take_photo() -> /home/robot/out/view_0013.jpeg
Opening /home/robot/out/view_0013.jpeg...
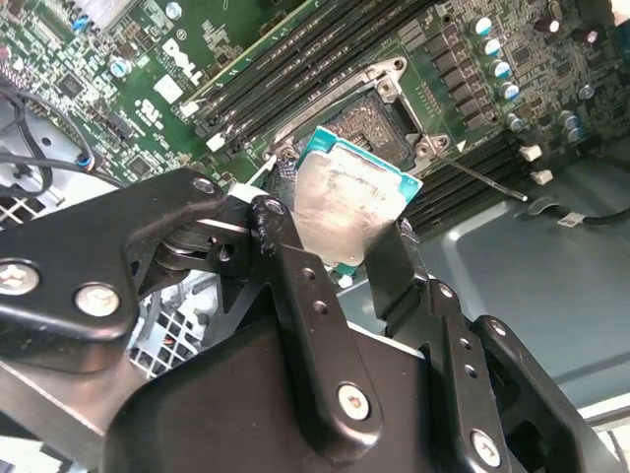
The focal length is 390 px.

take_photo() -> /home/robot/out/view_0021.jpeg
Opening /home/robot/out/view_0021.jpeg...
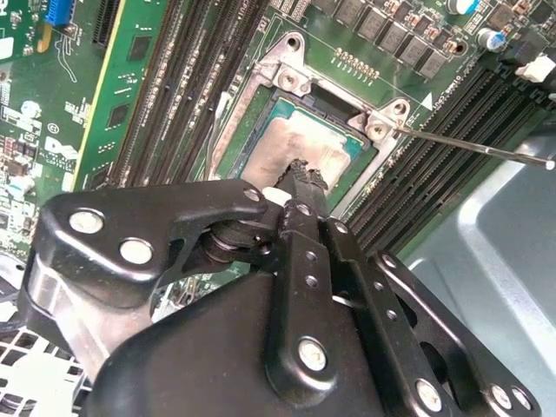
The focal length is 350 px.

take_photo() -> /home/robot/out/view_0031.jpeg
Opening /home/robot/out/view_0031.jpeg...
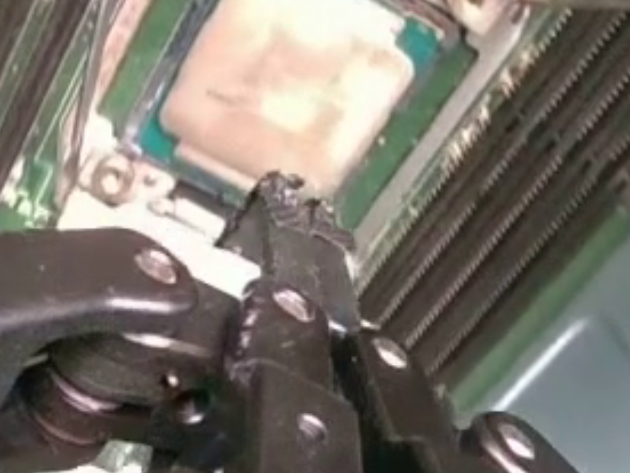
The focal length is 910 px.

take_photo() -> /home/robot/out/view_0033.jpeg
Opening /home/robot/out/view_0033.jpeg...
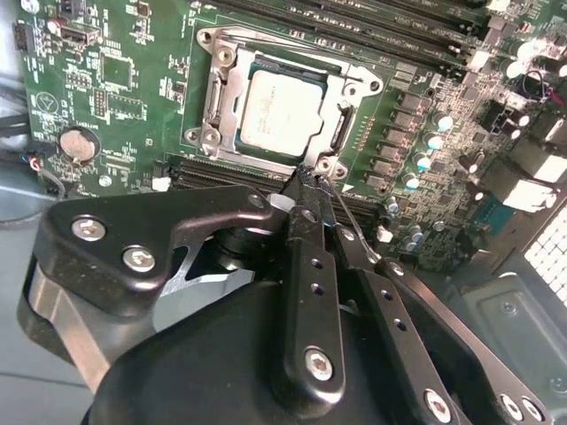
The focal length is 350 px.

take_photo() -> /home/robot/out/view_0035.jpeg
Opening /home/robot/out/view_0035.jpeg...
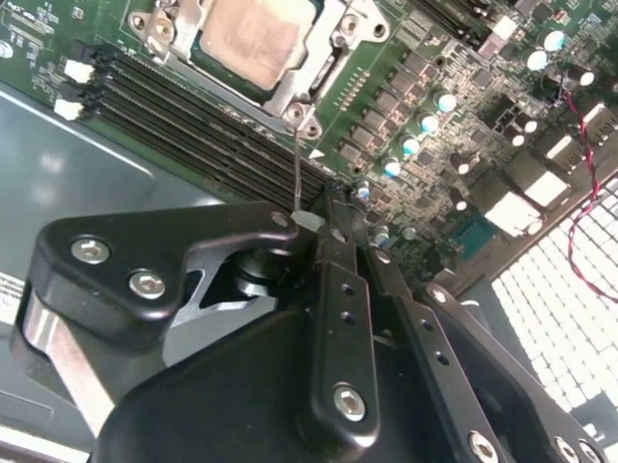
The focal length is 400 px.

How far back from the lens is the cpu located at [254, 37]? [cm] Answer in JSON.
{"result_cm": 17.3}
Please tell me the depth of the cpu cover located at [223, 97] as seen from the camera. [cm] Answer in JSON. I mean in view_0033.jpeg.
{"result_cm": 19.3}
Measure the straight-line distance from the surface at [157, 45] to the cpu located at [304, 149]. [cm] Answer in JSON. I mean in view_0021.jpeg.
{"result_cm": 7.6}
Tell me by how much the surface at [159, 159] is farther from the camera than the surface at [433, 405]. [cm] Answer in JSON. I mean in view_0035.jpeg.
{"result_cm": 14.5}
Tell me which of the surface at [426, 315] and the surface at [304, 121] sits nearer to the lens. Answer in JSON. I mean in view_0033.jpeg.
{"result": "surface at [426, 315]"}
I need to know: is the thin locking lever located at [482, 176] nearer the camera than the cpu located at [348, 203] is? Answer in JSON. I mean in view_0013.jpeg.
{"result": false}
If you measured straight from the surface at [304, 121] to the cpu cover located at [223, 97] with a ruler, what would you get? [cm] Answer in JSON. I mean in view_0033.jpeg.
{"result_cm": 4.6}
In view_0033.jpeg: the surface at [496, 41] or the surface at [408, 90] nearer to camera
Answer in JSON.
{"result": "surface at [496, 41]"}
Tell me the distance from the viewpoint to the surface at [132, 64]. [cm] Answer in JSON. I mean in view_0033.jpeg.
{"result_cm": 18.9}
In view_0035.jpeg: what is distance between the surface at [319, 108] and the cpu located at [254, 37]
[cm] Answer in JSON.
{"result_cm": 4.5}
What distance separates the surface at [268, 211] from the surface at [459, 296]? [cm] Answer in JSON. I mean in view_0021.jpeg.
{"result_cm": 10.9}
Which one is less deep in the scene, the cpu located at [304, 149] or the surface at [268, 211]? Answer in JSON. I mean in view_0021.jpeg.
{"result": "surface at [268, 211]"}
